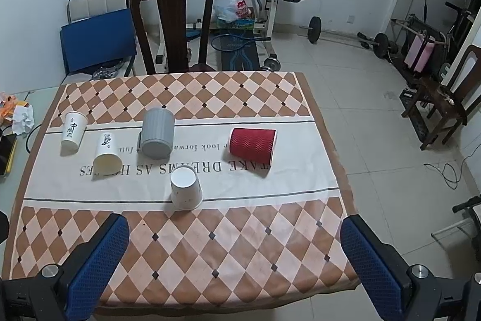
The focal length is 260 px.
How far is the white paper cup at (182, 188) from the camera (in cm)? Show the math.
Real size ≈ 6.1 cm
Endpoints: (171, 189), (200, 187)
Size in pixels = sqrt((200 - 171)^2 + (189 - 187)^2) = 29 px
Depth = focal length * real size / size in pixels = 260 * 6.1 / 29 = 54.7 cm
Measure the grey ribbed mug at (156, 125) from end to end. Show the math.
Real size ≈ 12.7 cm
Endpoints: (154, 158), (158, 107)
Size in pixels = sqrt((158 - 154)^2 + (158 - 107)^2) = 51 px
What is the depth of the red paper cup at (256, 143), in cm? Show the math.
Real size ≈ 10.7 cm
Endpoints: (230, 138), (273, 147)
Size in pixels = sqrt((273 - 230)^2 + (147 - 138)^2) = 44 px
Depth = focal length * real size / size in pixels = 260 * 10.7 / 44 = 63.2 cm
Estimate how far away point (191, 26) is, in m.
2.330
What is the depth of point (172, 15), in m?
1.161
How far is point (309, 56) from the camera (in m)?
2.381
